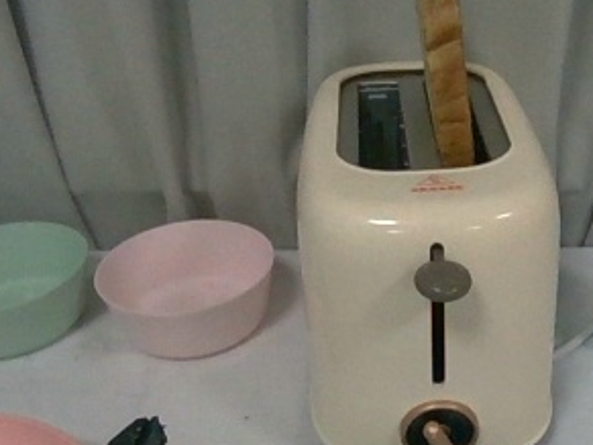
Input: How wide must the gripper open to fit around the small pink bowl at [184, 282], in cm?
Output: 10.7 centimeters
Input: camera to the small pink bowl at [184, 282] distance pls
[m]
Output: 0.574 meters
